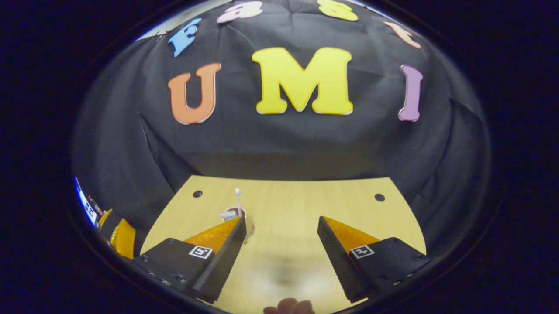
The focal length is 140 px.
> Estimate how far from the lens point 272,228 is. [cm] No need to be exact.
Roughly 42 cm from the viewpoint.
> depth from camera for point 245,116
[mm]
490 mm.
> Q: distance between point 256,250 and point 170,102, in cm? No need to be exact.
82 cm
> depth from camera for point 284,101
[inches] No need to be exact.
Approximately 17 in.
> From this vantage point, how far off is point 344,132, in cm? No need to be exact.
That's 47 cm.
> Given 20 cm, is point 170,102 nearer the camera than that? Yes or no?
no
